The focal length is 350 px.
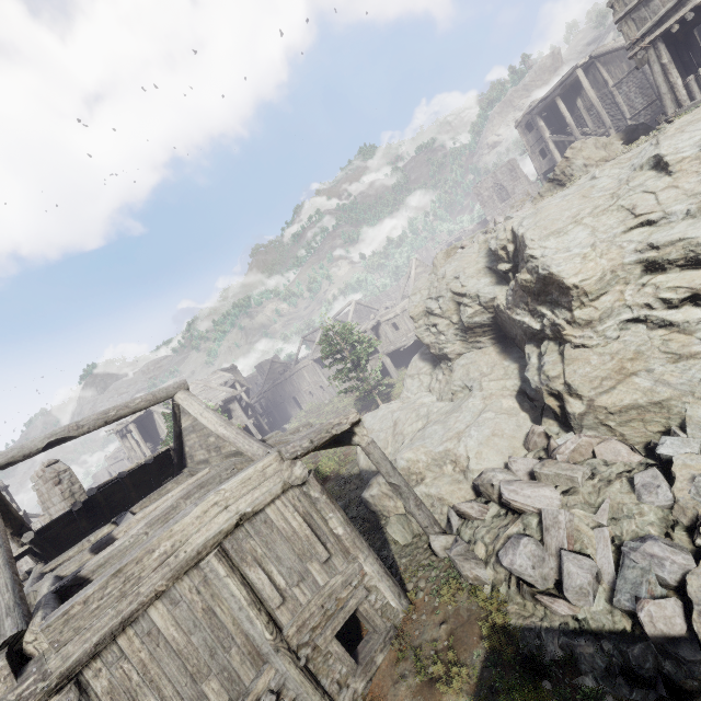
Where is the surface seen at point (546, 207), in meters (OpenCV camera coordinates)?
(5.60, -4.09, 10.04)

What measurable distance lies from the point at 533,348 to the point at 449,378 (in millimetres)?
5371

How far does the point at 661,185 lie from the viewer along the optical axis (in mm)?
7887

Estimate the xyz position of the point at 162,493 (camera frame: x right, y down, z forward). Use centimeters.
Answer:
(-628, 478, 1172)

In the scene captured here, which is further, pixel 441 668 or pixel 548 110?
pixel 548 110

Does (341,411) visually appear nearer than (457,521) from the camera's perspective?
No

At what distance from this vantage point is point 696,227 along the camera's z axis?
7.16 meters

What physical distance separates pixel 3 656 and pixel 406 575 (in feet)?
25.8

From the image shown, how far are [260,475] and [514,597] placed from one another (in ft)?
18.1

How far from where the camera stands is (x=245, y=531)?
688 cm

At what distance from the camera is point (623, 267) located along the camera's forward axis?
26.4 ft

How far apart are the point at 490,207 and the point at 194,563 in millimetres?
53508

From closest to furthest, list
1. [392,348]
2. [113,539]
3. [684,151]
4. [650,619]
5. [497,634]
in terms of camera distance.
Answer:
[650,619], [497,634], [684,151], [113,539], [392,348]

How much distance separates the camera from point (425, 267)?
3544cm

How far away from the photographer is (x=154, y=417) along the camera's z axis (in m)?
32.6

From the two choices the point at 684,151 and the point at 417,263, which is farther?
the point at 417,263

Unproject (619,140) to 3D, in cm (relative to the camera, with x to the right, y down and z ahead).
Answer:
(1108, -864, 1444)

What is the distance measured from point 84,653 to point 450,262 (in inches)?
606

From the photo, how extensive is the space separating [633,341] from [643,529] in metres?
4.04

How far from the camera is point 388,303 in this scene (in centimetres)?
4244

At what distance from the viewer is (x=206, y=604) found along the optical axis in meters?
6.11

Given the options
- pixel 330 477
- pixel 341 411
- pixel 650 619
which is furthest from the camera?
pixel 341 411

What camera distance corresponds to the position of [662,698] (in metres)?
4.62
